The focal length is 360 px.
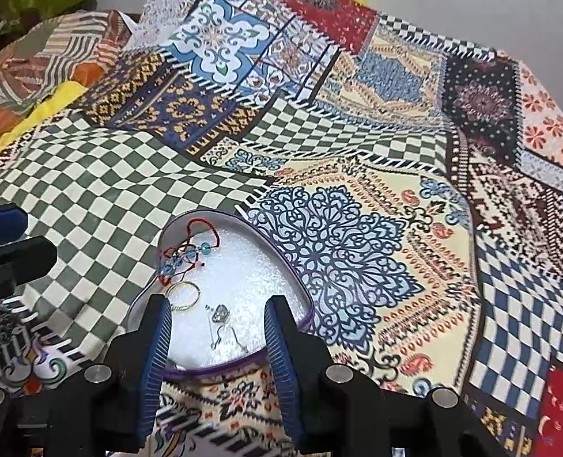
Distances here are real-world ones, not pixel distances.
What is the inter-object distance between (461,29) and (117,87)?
47.65 inches

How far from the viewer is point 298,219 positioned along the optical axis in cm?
24.5

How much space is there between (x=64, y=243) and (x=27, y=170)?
0.093 meters

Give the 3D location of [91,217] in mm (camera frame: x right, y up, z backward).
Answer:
(-140, 8, -238)

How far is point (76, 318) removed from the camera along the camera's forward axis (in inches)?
7.88

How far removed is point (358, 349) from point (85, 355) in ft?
0.536

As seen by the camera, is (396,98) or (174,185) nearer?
(174,185)

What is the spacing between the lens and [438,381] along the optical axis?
164 mm

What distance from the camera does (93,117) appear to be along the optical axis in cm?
32.3

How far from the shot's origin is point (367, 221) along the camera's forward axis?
0.822ft

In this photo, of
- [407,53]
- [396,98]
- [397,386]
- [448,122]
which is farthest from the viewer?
[407,53]

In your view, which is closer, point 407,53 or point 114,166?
point 114,166

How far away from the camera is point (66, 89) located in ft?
1.359

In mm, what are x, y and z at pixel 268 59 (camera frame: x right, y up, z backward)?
(-9, 211, -411)

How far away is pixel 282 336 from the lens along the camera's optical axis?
0.322 feet

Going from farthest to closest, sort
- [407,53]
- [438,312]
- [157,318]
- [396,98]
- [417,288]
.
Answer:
[407,53], [396,98], [417,288], [438,312], [157,318]

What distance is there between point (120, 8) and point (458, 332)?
175.9 cm

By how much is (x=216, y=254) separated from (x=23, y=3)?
1.440 m

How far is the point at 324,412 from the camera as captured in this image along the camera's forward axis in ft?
0.237

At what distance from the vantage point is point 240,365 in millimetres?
171

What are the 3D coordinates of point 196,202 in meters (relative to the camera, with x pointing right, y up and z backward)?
(-0.062, 0.019, -0.253)

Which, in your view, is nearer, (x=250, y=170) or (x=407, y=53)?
(x=250, y=170)

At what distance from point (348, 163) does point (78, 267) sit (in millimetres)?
228
